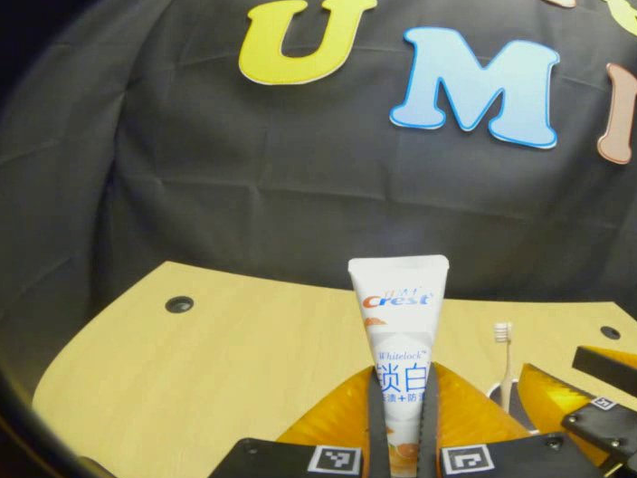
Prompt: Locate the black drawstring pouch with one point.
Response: No black drawstring pouch in view, so I can't say.

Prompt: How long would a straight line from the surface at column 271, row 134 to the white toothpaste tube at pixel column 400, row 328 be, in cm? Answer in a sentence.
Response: From the surface at column 271, row 134 to the white toothpaste tube at pixel column 400, row 328 it is 69.9 cm.

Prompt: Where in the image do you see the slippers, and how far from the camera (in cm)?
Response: I'd need a view that shows the slippers, and this one doesn't.

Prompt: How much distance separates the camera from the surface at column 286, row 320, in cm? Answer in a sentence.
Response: Seen from the camera, the surface at column 286, row 320 lies at a depth of 53.0 cm.

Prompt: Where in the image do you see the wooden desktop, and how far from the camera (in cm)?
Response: column 203, row 374, 36.3 cm

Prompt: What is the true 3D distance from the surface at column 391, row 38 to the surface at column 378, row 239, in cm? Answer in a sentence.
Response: The Euclidean distance from the surface at column 391, row 38 to the surface at column 378, row 239 measures 60.6 cm.

